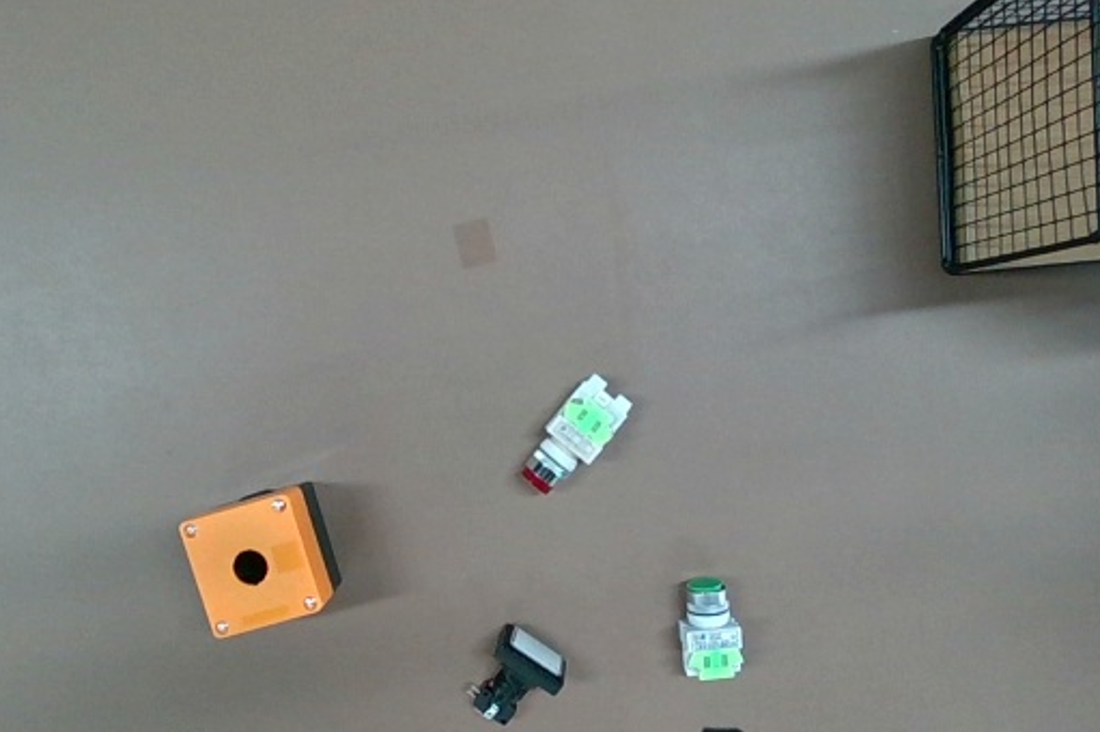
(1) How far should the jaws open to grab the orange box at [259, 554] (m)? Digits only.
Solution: 0.084
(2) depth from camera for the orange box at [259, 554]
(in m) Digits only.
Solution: 0.520
